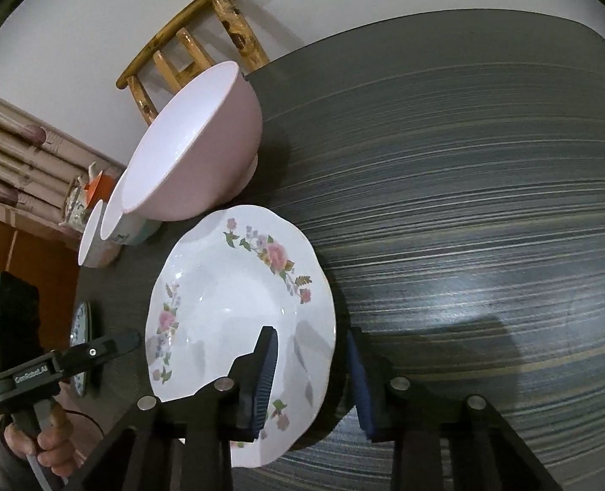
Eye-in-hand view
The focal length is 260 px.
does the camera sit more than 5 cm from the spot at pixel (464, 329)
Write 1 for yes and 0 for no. 1
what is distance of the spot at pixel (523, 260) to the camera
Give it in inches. 3.8 in
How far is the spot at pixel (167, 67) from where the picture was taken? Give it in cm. 40.2 cm
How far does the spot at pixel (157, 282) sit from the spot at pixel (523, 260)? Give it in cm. 25.2 cm
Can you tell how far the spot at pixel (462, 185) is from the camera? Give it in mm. 125 mm
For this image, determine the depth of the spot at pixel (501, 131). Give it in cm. 12.0 cm
